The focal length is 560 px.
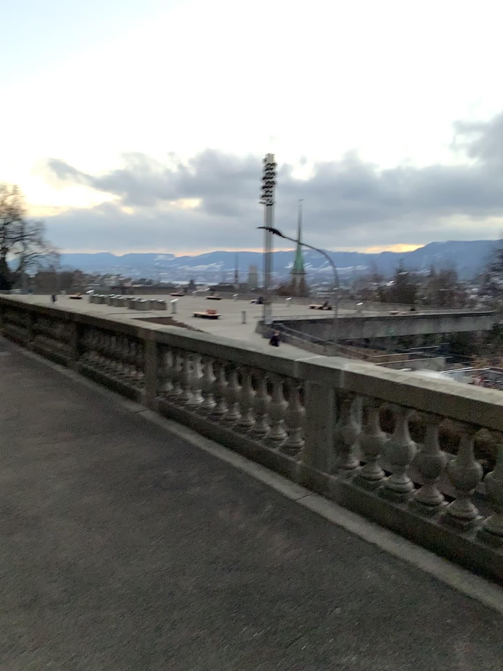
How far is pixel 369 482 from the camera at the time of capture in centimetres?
411

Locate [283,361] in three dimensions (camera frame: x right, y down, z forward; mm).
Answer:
(277, 287, 4766)

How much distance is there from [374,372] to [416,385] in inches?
16.2

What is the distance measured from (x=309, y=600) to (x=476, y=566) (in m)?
1.07

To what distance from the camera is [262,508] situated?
4215 millimetres

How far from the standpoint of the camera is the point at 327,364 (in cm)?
430

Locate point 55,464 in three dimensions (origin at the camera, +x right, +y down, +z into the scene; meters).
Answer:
(-1.71, 1.19, 4.89)

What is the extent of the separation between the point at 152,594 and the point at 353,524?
1.60 m

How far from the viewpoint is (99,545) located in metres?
3.53

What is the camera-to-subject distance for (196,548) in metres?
3.57

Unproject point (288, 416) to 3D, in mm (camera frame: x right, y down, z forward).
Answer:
(328, 769, 4848)

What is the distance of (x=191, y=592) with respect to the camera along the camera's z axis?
306 cm

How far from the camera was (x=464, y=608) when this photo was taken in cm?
303

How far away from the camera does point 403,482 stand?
149 inches

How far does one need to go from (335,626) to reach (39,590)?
1574 mm

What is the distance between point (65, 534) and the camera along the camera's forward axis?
3.65m
